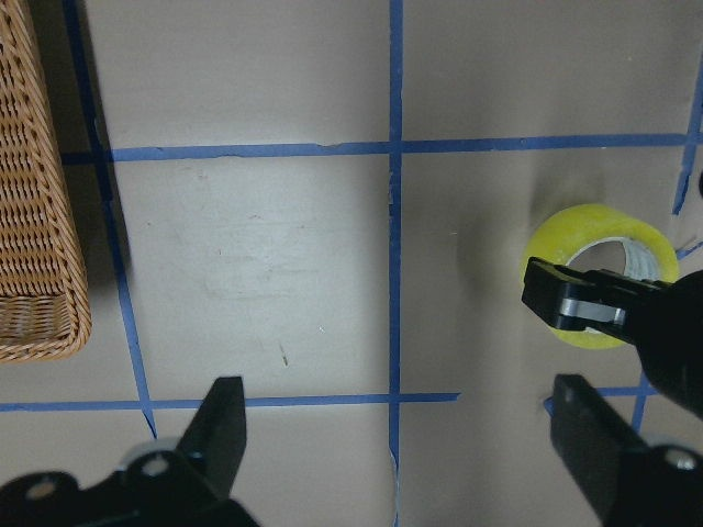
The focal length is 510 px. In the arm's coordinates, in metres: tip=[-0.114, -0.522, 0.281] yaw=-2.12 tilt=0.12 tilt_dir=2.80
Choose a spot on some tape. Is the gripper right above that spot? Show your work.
Tape: at (579, 227)
Spot straight below the gripper: (372, 200)
Gap right in the image: about 0.157 m
Gap up in the image: about -0.014 m
Image right, in the arm's axes = (cos(yaw), sin(yaw)) = (cos(-2.12), sin(-2.12)) = (-0.522, -0.853)
Image up, in the arm's axes = (-sin(yaw), cos(yaw)) = (0.853, -0.522)
Move = gap right * image right + gap up * image up = 0.157 * (-0.522, -0.853) + (-0.014) * (0.853, -0.522) = (-0.094, -0.127) m
Target = tip + move = (-0.114, -0.522) + (-0.094, -0.127) = (-0.208, -0.649) m
Distance to move = sqrt((-0.094)^2 + (-0.127)^2) = 0.158 m
Lined up (within 0.02 m)? 0.158 >= 0.02, so no
